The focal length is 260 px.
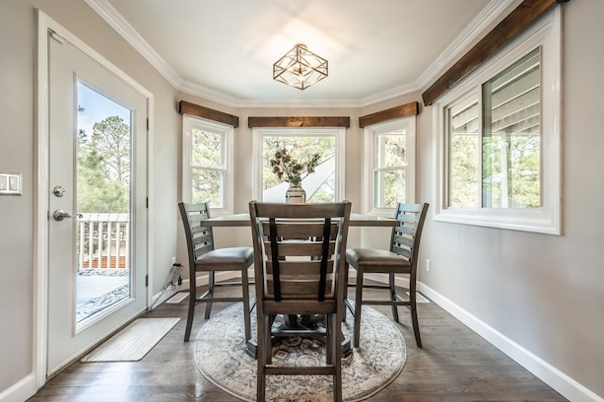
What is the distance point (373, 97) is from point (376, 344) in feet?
9.28

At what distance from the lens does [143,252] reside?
7.53 ft

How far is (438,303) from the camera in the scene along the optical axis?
99.5 inches

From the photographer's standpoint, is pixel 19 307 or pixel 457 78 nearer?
pixel 19 307

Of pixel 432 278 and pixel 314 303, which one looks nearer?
pixel 314 303

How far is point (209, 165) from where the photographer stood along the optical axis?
327 centimetres

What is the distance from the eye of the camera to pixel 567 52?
4.51 feet

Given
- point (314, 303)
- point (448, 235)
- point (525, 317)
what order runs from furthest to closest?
point (448, 235)
point (525, 317)
point (314, 303)

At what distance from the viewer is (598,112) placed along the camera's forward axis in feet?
4.02

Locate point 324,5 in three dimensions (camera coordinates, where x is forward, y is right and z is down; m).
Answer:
(1.82, 0.16, -1.37)

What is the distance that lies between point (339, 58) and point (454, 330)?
2.58 metres

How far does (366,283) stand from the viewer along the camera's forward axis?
3198 millimetres

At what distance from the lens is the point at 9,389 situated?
3.93 feet

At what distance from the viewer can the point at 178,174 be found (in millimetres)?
2956

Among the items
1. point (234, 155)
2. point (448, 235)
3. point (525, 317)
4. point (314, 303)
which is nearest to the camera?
point (314, 303)

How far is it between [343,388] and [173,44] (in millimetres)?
2915

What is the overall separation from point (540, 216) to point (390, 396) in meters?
1.33

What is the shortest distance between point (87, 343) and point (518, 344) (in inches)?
110

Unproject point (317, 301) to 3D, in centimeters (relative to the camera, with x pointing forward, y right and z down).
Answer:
(118, 7, 47)

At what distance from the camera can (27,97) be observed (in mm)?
1308

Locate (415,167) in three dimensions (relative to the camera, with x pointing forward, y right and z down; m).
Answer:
(3.04, 1.33, -0.40)

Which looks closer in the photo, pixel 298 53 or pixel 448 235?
pixel 298 53

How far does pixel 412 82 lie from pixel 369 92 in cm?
50
